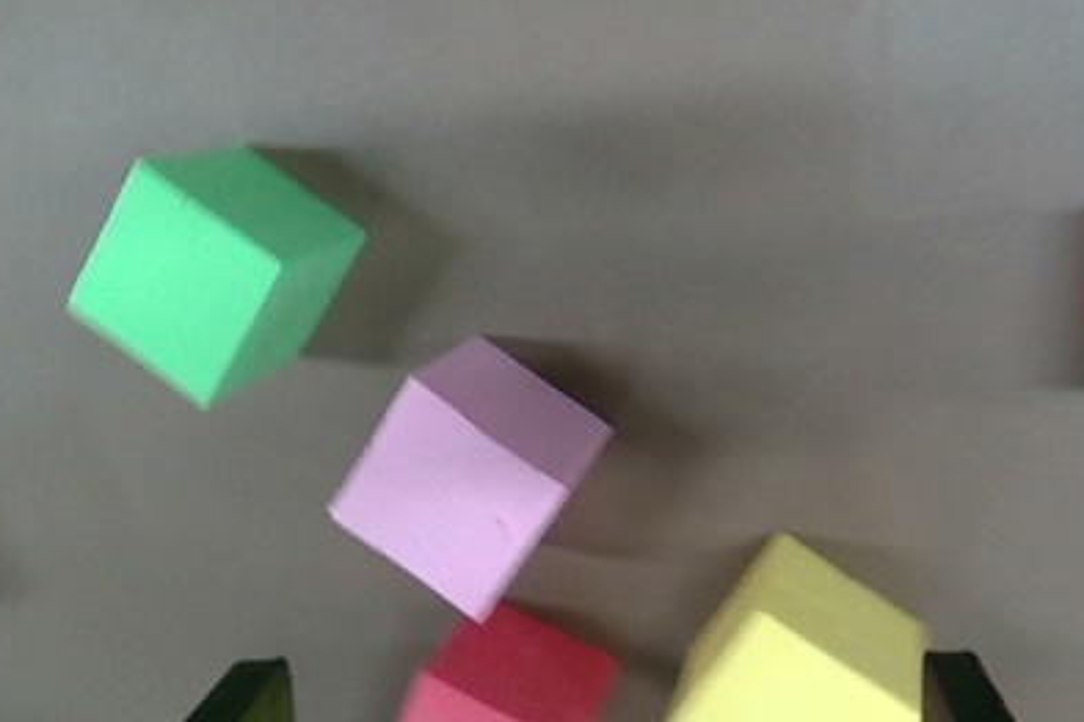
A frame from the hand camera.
Operator: Determine whether the pink block at pixel column 481, row 447 is wider than 150 millimeters.
Robot: No
Operator: How far are the yellow block at pixel column 798, row 679 and the pink block at pixel column 481, row 447 from each other? Roughly is fine.
Robot: Roughly 125 millimeters
Operator: Looking at the picture, what's the actual width of the green block at pixel column 216, row 265? Roughly is fine.
Robot: Roughly 80 millimeters
Operator: Give me the depth of the yellow block at pixel column 798, row 679. Roughly is fine.
Robot: Roughly 338 millimeters
